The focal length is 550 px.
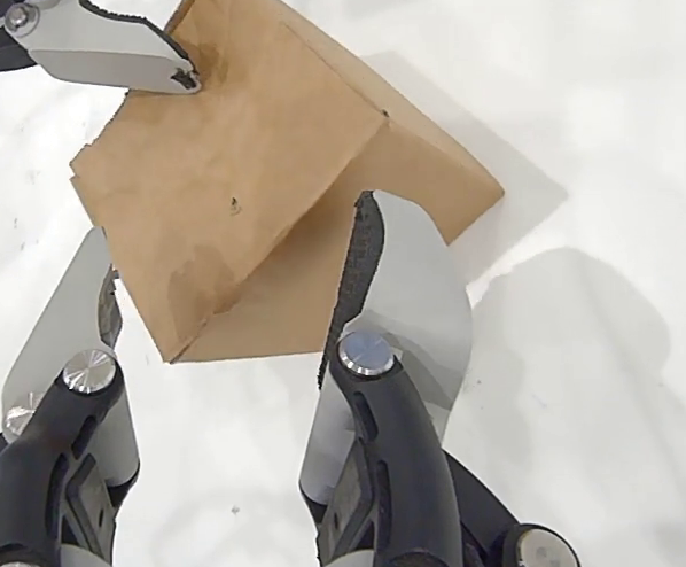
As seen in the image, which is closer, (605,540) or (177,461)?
(605,540)

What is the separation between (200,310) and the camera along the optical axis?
13.0 centimetres

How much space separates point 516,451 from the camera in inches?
6.80

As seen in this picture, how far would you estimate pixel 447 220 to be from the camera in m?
0.167

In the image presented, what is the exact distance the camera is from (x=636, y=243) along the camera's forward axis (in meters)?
0.159

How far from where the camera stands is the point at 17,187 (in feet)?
1.123

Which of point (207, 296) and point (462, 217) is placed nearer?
point (207, 296)

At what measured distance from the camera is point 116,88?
11.34 inches

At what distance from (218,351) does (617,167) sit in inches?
4.74

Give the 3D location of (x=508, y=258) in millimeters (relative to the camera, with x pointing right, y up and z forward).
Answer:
(48, 7, 176)

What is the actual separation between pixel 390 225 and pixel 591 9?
0.373 feet

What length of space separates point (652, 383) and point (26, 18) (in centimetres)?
19.0

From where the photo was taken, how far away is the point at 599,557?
0.161m

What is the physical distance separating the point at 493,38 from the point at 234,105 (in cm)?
9.7

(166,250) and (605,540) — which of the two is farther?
(605,540)

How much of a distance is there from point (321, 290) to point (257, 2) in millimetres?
75

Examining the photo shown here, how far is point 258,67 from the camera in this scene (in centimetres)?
12.8

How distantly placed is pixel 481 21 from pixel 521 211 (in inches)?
2.57

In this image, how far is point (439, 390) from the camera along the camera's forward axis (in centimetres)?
9.2

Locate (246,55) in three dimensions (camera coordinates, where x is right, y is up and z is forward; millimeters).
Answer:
(-25, 57, 131)

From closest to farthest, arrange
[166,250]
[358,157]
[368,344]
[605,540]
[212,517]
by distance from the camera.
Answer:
[368,344] → [358,157] → [166,250] → [605,540] → [212,517]

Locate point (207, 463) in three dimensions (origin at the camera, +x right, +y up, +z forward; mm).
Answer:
(-60, -77, 236)

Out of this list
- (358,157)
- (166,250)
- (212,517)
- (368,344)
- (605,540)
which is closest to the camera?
(368,344)
